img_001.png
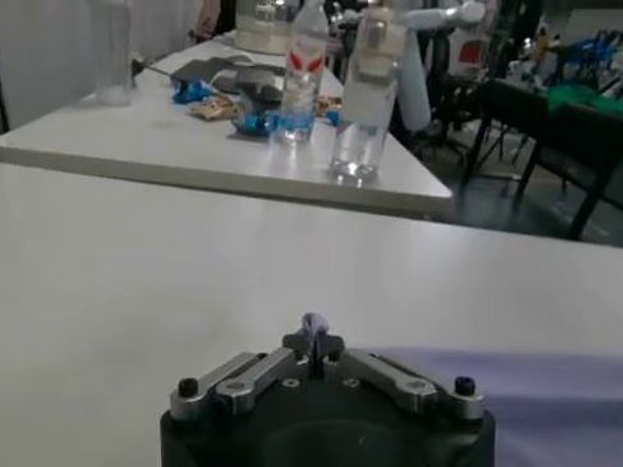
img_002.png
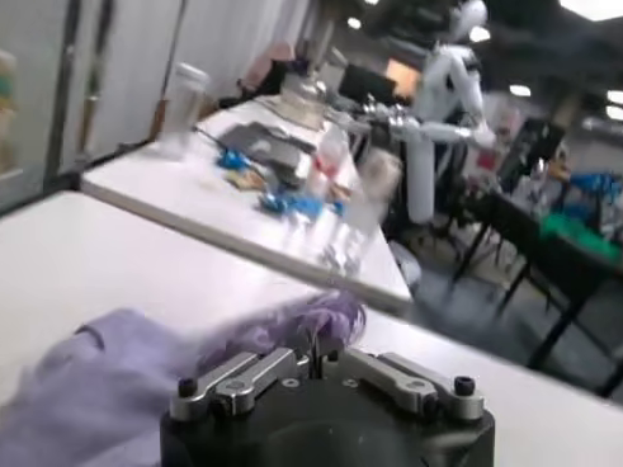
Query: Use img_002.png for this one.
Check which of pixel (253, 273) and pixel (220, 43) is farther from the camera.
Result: pixel (220, 43)
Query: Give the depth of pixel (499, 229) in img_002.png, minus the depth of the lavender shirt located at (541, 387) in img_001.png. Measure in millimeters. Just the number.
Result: 2666
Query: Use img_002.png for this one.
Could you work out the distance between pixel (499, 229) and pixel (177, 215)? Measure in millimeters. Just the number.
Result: 2719
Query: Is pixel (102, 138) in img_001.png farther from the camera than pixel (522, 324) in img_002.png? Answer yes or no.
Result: No
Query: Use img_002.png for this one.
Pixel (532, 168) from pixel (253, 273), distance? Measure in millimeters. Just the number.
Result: 6075
